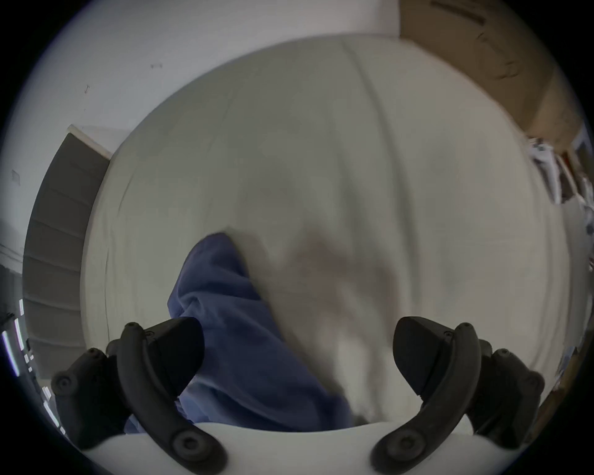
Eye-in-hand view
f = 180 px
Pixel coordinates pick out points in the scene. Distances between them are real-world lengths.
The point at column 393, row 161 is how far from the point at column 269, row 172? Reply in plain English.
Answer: Looks like 4.3 inches.
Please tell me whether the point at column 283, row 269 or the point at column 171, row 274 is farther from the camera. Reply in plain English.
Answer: The point at column 171, row 274 lies farther out.
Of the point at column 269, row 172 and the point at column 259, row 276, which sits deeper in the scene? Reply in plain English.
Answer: Looks like the point at column 269, row 172.
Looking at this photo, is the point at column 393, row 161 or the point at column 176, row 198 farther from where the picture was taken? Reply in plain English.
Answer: It would be the point at column 176, row 198.
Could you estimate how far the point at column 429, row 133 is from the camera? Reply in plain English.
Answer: 5.1 inches from the camera.
